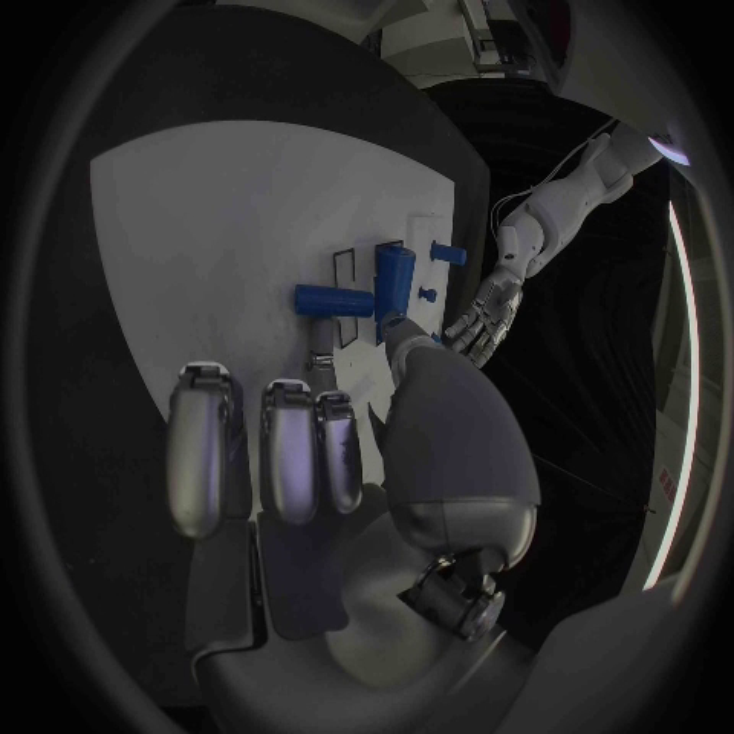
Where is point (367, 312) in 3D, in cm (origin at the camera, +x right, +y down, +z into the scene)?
(0.4, -3.0, 14.2)

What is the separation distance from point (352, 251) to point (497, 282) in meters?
0.34

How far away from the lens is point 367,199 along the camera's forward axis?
149mm

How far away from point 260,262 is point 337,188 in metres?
0.07

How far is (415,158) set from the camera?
179 millimetres

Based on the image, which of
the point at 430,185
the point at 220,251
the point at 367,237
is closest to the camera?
the point at 220,251

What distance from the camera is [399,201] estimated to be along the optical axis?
0.587 ft

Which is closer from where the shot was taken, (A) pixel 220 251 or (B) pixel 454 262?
(A) pixel 220 251

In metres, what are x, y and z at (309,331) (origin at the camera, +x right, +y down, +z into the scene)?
(-0.037, -0.020, 0.144)

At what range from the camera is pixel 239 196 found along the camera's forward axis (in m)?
0.08

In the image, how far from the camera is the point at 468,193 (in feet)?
1.06

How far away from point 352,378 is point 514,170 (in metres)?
1.28

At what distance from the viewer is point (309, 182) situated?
0.359ft

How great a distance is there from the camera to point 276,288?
0.12m

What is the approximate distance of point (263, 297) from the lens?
112 mm

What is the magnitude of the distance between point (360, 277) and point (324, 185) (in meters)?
0.06

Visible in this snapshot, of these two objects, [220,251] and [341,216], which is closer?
[220,251]

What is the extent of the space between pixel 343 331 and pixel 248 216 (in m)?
0.09

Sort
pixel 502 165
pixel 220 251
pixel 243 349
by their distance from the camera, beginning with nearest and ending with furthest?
1. pixel 220 251
2. pixel 243 349
3. pixel 502 165

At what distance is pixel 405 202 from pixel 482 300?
0.778ft

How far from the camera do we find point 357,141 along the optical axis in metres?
0.12

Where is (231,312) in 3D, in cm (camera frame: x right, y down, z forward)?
(-7.2, -2.4, 9.9)

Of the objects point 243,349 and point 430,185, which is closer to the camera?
point 243,349
